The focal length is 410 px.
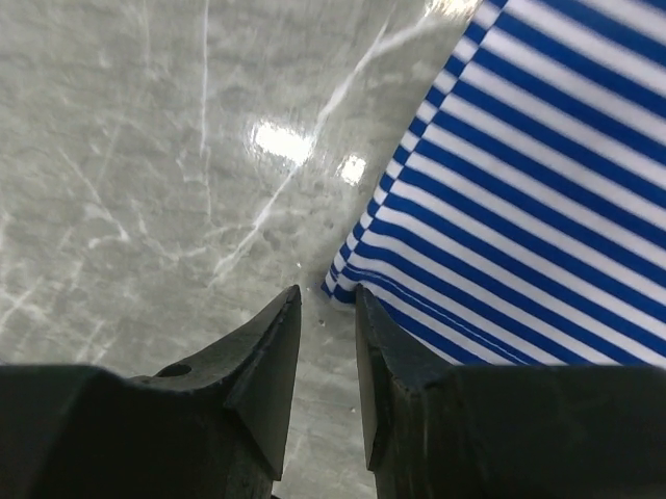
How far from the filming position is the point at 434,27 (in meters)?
0.115

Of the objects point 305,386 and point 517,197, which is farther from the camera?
point 305,386

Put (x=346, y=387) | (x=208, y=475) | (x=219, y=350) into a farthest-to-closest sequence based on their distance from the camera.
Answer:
(x=346, y=387) > (x=219, y=350) > (x=208, y=475)

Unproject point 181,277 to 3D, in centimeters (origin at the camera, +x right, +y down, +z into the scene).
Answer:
(-6.9, 1.3, 17.6)

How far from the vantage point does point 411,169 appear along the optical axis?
0.131 metres

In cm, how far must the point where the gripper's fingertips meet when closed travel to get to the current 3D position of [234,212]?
4.8

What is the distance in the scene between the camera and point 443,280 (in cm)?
14.4

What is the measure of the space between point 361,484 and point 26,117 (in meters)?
0.220

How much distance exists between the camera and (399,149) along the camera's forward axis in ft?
0.426

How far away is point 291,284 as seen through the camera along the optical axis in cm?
16.2

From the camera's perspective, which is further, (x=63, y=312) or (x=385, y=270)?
(x=63, y=312)

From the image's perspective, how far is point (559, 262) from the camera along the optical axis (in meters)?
0.130

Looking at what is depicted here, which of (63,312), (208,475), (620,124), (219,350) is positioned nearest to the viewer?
(208,475)

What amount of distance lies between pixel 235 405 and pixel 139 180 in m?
0.129

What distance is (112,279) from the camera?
188 mm

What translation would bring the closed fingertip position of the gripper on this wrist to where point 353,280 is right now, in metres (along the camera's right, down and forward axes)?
(0.010, -0.007, 0.001)

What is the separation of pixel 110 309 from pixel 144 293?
0.025m

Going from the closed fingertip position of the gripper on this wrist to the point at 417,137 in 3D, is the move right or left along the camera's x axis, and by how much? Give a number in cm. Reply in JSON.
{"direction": "right", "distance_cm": 2.9}

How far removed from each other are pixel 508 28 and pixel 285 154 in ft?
0.253

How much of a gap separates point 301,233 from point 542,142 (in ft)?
0.278

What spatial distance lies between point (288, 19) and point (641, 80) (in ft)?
0.331

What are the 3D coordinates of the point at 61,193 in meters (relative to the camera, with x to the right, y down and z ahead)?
(-0.122, -0.024, 0.176)

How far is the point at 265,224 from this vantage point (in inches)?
6.08

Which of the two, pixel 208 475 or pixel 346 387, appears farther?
pixel 346 387

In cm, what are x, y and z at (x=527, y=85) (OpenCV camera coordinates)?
(5.2, -4.6, 11.4)

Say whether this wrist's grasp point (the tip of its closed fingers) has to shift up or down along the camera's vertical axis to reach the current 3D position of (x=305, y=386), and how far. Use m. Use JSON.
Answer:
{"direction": "down", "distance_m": 0.043}

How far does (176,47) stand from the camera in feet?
0.452
